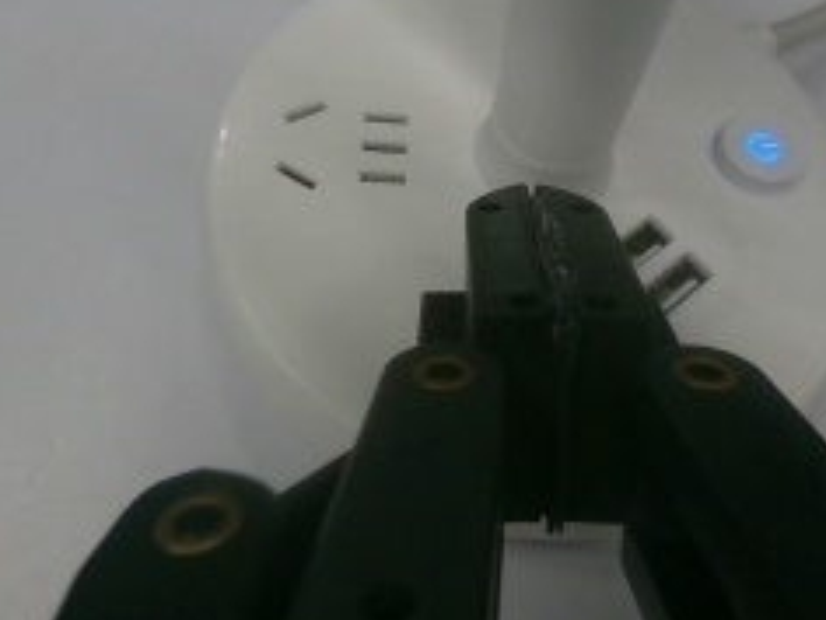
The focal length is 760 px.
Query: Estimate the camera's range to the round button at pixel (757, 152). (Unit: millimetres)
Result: Approximately 137 millimetres
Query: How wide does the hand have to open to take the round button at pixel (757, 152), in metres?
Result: Approximately 0.016 metres
